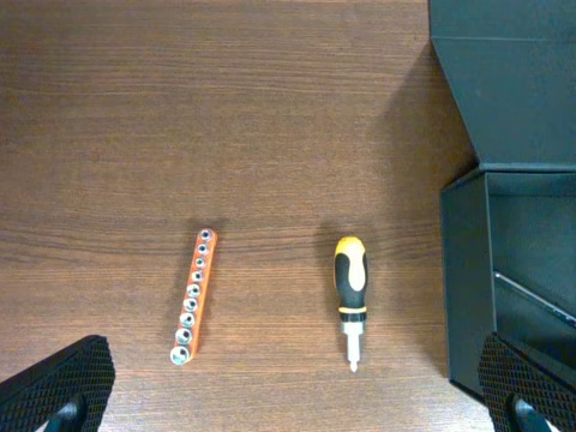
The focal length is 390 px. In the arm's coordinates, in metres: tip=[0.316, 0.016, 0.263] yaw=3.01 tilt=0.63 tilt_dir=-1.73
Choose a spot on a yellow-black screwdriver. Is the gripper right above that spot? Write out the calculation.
Yellow-black screwdriver: at (349, 251)
Where the gripper would land: (291, 303)
Error right in the image ≈ 0.050 m
Error up in the image ≈ 0.047 m
Image right, in the arm's axes = (cos(yaw), sin(yaw)) = (cos(3.01), sin(3.01)) = (-0.991, 0.131)
Image up, in the arm's axes = (-sin(yaw), cos(yaw)) = (-0.131, -0.991)
Move = error right × image right + error up × image up = 0.050 × (-0.991, 0.131) + 0.047 × (-0.131, -0.991) = (-0.056, -0.040) m
New position = tip + move = (0.316, 0.016) + (-0.056, -0.040) = (0.260, -0.024) m
Length of the move = √((-0.056)² + (-0.040)²) = 0.069 m
Lined up (within 0.02 m)? 0.069 ≥ 0.02, so no
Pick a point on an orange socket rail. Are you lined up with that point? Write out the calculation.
Orange socket rail: at (197, 287)
Where the gripper would land: (291, 303)
Error right in the image ≈ -0.085 m
Error up in the image ≈ 0.015 m
Image right, in the arm's axes = (cos(yaw), sin(yaw)) = (cos(3.01), sin(3.01)) = (-0.991, 0.131)
Image up, in the arm's axes = (-sin(yaw), cos(yaw)) = (-0.131, -0.991)
Move = error right × image right + error up × image up = -0.085 × (-0.991, 0.131) + 0.015 × (-0.131, -0.991) = (0.082, -0.026) m
New position = tip + move = (0.316, 0.016) + (0.082, -0.026) = (0.398, -0.010) m
Length of the move = √(0.082² + (-0.026)²) = 0.086 m
Lined up (within 0.02 m)? 0.086 ≥ 0.02, so no
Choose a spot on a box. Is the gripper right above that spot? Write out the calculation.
Box: at (563, 210)
Where the gripper would land: (291, 303)
Error right in the image ≈ 0.270 m
Error up in the image ≈ 0.091 m
Image right, in the arm's axes = (cos(yaw), sin(yaw)) = (cos(3.01), sin(3.01)) = (-0.991, 0.131)
Image up, in the arm's axes = (-sin(yaw), cos(yaw)) = (-0.131, -0.991)
Move = error right × image right + error up × image up = 0.270 × (-0.991, 0.131) + 0.091 × (-0.131, -0.991) = (-0.279, -0.055) m
New position = tip + move = (0.316, 0.016) + (-0.279, -0.055) = (0.037, -0.039) m
Length of the move = √((-0.279)² + (-0.055)²) = 0.284 m
Lined up (within 0.02 m)? 0.284 ≥ 0.02, so no
